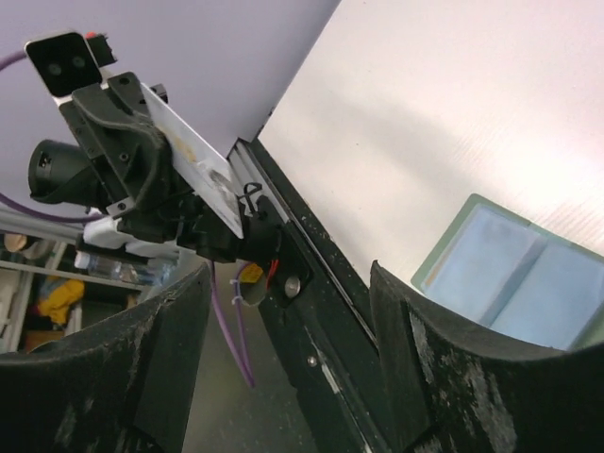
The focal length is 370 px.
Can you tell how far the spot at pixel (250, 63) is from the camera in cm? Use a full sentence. The z-distance from the camera to the spot at pixel (250, 63) is 66.7 cm.
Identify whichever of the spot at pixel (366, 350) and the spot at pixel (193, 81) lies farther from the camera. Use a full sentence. Depth comparison of the spot at pixel (366, 350) and the spot at pixel (193, 81): the farther is the spot at pixel (193, 81).
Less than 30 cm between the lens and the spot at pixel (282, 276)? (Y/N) N
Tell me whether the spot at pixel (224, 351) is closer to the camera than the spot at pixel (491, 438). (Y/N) N
